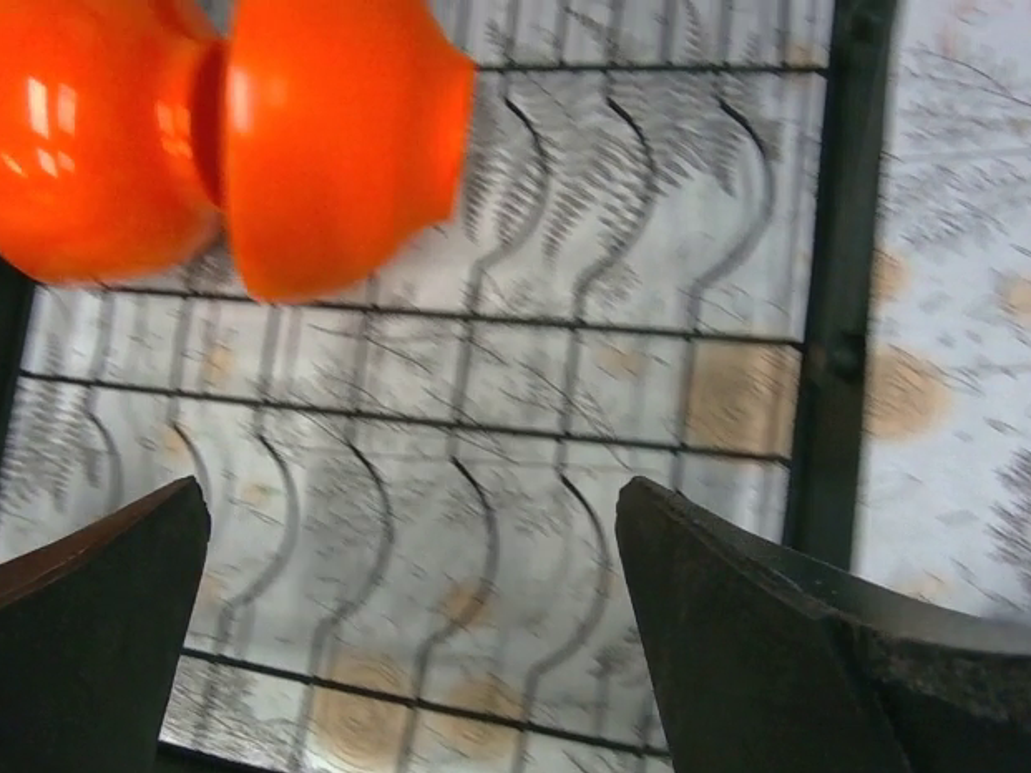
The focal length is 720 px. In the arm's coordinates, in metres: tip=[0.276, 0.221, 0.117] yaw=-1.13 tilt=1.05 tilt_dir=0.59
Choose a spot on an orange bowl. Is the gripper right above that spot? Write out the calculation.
Orange bowl: at (351, 78)
Spot straight below the gripper: (493, 503)
Gap right in the picture ~ -0.016 m
Gap up in the picture ~ 0.100 m
Picture right, in the arm's axes = (cos(yaw), sin(yaw)) = (cos(-1.13), sin(-1.13)) = (0.427, -0.904)
Picture up, in the arm's axes = (-sin(yaw), cos(yaw)) = (0.904, 0.427)
Move = gap right * picture right + gap up * picture up = -0.016 * (0.427, -0.904) + 0.100 * (0.904, 0.427) = (0.084, 0.057) m
New position = tip + move = (0.276, 0.221) + (0.084, 0.057) = (0.360, 0.278) m
Length of the move = sqrt(0.084**2 + 0.057**2) = 0.102 m
Lined up (within 0.02 m)? 0.102 >= 0.02, so no
